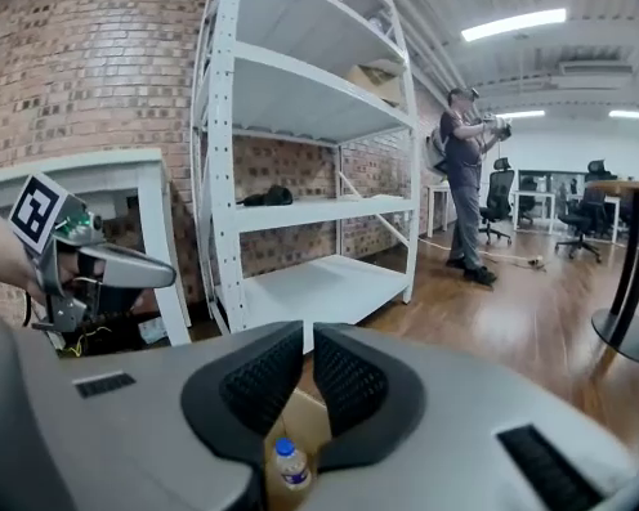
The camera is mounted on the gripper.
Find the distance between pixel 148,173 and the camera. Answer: 293 millimetres.
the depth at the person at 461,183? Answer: About 1266 millimetres from the camera.
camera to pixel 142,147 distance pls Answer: Looks like 597 millimetres.
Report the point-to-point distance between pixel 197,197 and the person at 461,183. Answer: Around 1776 millimetres.
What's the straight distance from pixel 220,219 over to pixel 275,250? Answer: It comes to 815 millimetres.
